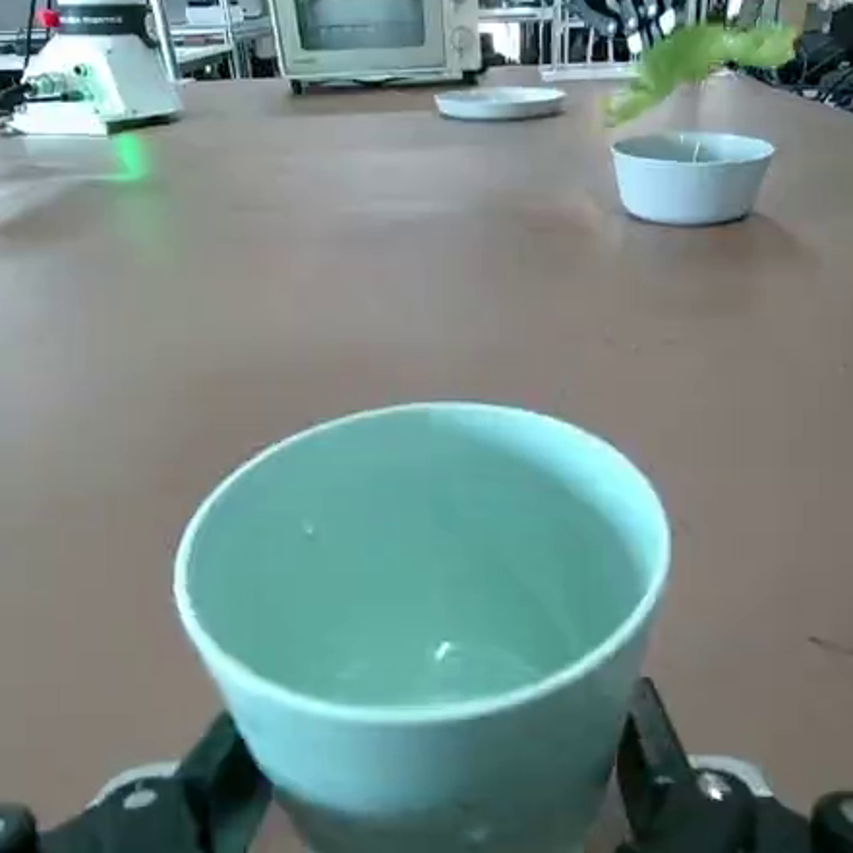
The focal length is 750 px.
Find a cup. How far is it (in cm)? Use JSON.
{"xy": [420, 588], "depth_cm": 15.2}
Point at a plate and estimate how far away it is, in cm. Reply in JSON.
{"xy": [484, 101], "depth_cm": 104.2}
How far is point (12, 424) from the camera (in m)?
0.319
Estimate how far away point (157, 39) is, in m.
1.076
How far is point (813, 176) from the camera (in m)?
0.670
